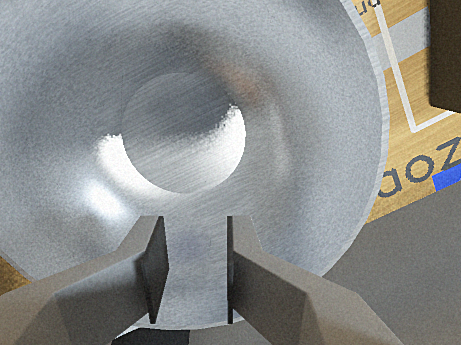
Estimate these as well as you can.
In the tool frame, the up-or-down offset from the tool line to the bowl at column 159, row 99 is 0.029 m up.
Between the spot at column 398, row 180 and the spot at column 405, row 216, the closer to the fingers is the spot at column 398, row 180.
In the tool frame, the spot at column 218, row 319 is offset from the fingertips by 0.005 m right, 0.080 m down and 0.037 m forward.
The bowl lies to the gripper's left.
Along where the gripper points, the separation between its tips and the bowl is 0.098 m.
